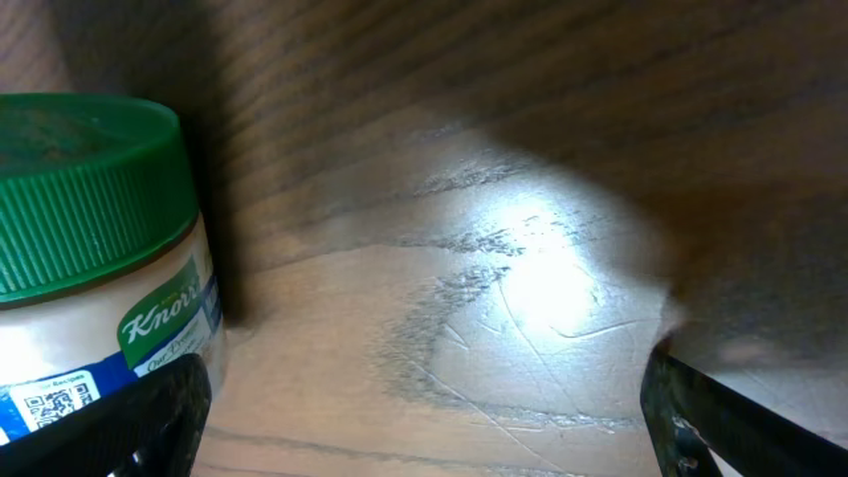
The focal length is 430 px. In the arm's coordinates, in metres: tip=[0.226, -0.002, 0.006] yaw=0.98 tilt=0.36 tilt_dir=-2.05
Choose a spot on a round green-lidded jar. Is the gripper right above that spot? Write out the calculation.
Round green-lidded jar: at (110, 304)
Where the gripper would land: (448, 335)
Error right in the image ≈ -0.058 m
Error up in the image ≈ 0.024 m
Image right, in the arm's axes = (cos(yaw), sin(yaw)) = (cos(0.98), sin(0.98)) = (0.557, 0.830)
Image up, in the arm's axes = (-sin(yaw), cos(yaw)) = (-0.830, 0.557)
Move = error right × image right + error up × image up = -0.058 × (0.557, 0.830) + 0.024 × (-0.830, 0.557) = (-0.052, -0.035) m
Target = tip + move = (0.226, -0.002) + (-0.052, -0.035) = (0.174, -0.037) m
Length of the move = √((-0.052)² + (-0.035)²) = 0.063 m
Lined up (within 0.02 m)? 0.063 ≥ 0.02, so no
